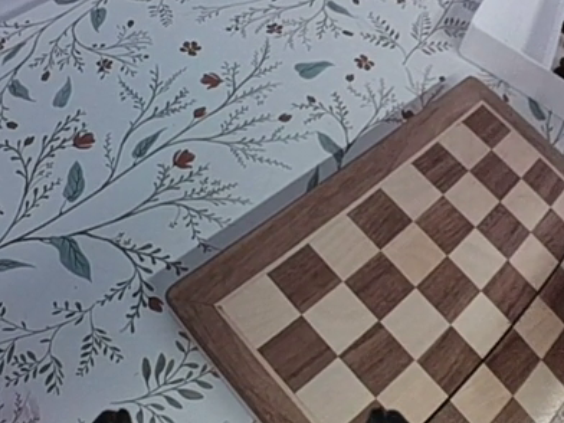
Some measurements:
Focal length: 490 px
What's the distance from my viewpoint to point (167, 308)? 27.6 cm
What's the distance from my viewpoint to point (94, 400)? 24.5 cm
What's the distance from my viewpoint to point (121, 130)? 33.0 cm
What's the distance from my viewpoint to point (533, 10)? 46.1 cm
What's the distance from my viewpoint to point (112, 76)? 35.3 cm
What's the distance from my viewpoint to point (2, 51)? 35.6 cm
